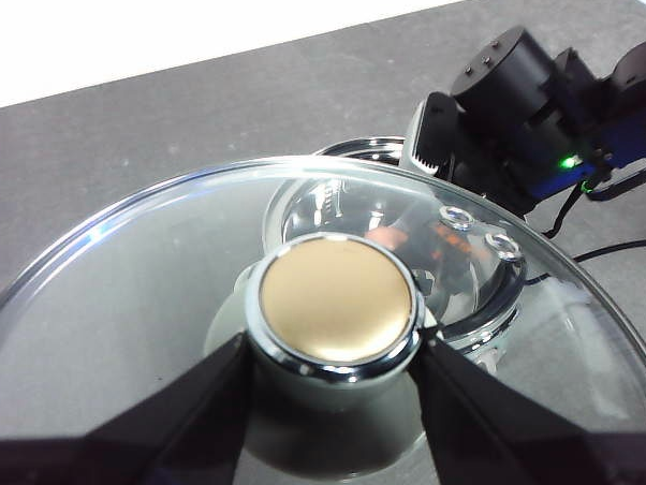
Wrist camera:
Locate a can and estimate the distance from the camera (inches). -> can't see any can
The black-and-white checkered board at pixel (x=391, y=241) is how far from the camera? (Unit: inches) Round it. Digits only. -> not in the image
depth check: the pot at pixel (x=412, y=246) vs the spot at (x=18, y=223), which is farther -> spot at (x=18, y=223)
